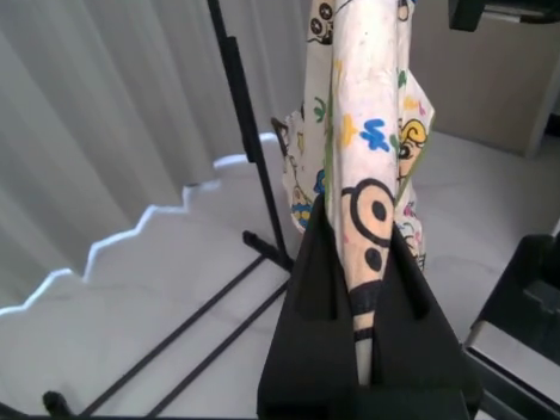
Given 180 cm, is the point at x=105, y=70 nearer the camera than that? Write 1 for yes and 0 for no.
1

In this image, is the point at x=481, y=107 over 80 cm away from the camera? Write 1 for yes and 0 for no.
1

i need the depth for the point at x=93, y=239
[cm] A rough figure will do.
About 146 cm from the camera.

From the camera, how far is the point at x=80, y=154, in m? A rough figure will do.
Depth: 1.27 m.

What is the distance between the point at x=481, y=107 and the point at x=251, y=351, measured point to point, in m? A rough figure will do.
roughly 1.26 m

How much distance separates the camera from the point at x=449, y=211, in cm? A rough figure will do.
The camera is 134 cm from the point at x=449, y=211.

